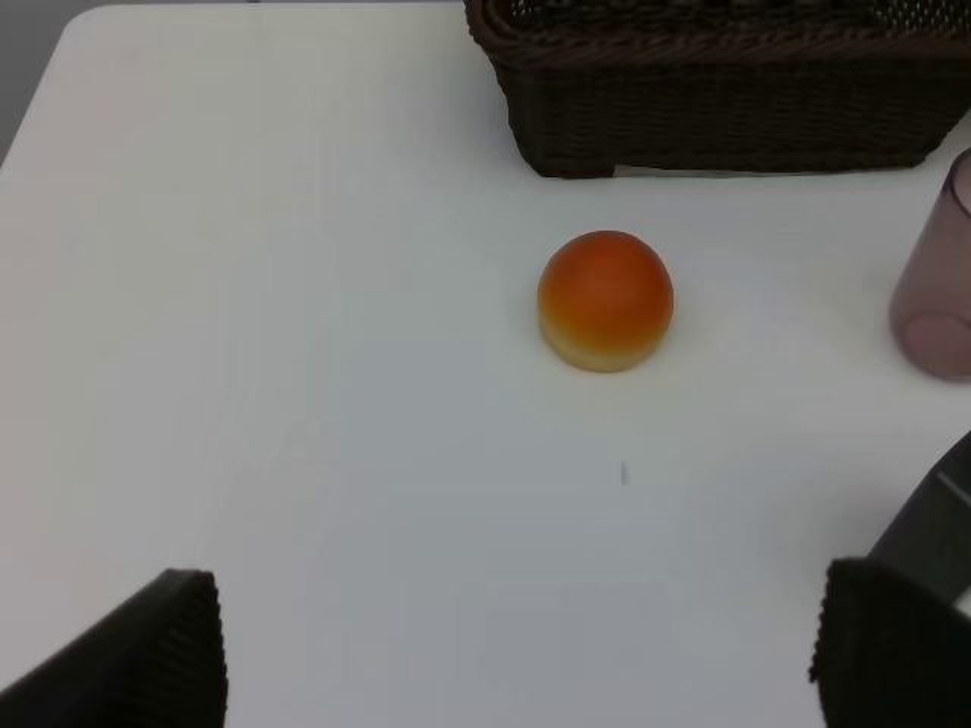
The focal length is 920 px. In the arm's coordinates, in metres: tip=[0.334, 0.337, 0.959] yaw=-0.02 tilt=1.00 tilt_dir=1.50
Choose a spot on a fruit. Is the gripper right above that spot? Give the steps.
Fruit: at (606, 301)
Spot straight below the gripper: below the picture
Error right in the picture ~ 0.066 m
Error up in the picture ~ 0.219 m
Picture right, in the arm's axes = (cos(yaw), sin(yaw)) = (cos(-0.02), sin(-0.02)) = (1.000, -0.020)
Picture up, in the arm's axes = (-sin(yaw), cos(yaw)) = (0.020, 1.000)
Move = error right * picture right + error up * picture up = 0.066 * (1.000, -0.020) + 0.219 * (0.020, 1.000) = (0.070, 0.218) m
New position = tip + move = (0.334, 0.337) + (0.070, 0.218) = (0.404, 0.555) m
Distance to move = sqrt(0.070**2 + 0.218**2) = 0.229 m
Lined up (within 0.02 m)? 0.229 >= 0.02, so no
